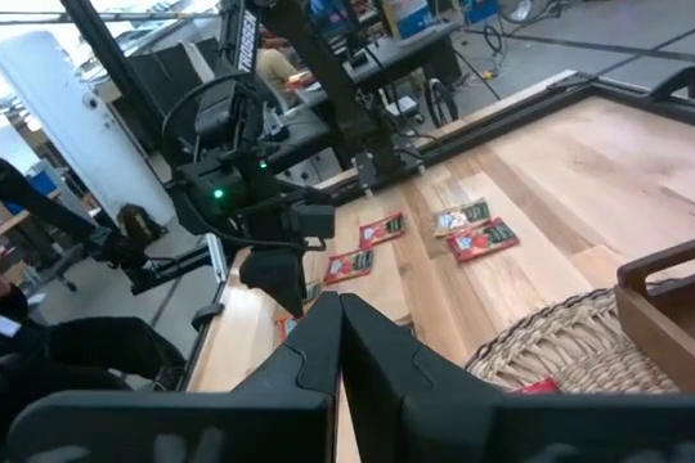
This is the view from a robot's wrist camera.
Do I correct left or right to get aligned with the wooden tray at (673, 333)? Right.
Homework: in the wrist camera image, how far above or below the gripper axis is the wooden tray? 100 millimeters down.
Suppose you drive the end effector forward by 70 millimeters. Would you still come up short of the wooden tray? Yes.
